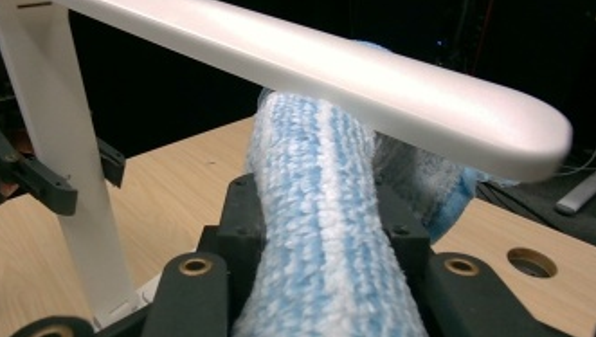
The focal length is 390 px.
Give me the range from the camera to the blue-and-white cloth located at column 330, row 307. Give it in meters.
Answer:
Looks like 0.060 meters.
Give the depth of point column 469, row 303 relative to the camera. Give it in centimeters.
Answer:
6.5 centimeters from the camera.
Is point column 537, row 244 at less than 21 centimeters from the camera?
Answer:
No
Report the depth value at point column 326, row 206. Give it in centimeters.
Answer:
I'd estimate 7.5 centimeters.
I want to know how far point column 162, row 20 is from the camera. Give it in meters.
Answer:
Around 0.132 meters.
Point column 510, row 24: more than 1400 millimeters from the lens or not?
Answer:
Yes
